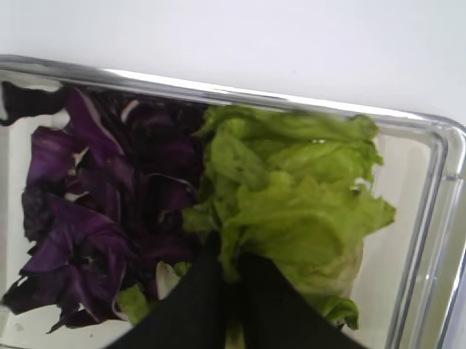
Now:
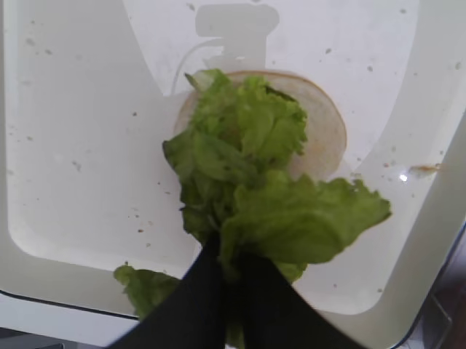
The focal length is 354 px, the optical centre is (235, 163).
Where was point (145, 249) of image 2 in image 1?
out of view
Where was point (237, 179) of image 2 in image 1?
moved
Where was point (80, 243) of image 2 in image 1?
out of view
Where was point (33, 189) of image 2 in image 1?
out of view
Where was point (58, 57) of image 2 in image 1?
out of view
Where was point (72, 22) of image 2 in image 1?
out of view
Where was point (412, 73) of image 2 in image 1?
out of view
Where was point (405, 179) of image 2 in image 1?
out of view
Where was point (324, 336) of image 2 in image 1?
on the gripper
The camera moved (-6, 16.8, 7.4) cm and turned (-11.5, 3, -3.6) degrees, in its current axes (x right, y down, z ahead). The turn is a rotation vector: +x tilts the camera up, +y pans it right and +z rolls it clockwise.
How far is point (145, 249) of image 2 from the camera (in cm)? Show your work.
Match in image 1: out of view, so can't triangulate
Estimated depth ≈ 21.6 cm
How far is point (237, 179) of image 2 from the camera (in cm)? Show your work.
Match in image 1: it moved, so can't triangulate
Estimated depth ≈ 11.4 cm
